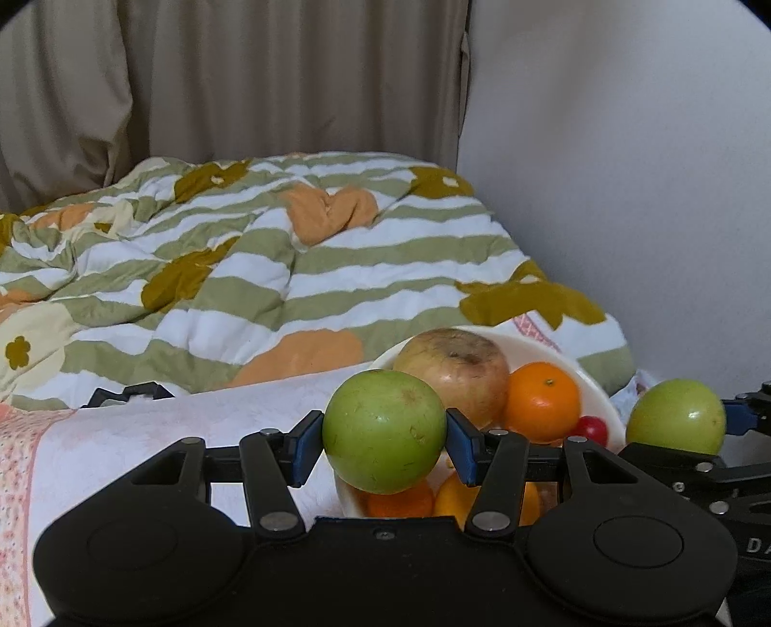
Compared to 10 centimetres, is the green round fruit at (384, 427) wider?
No.
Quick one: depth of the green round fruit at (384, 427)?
~12.3 centimetres.
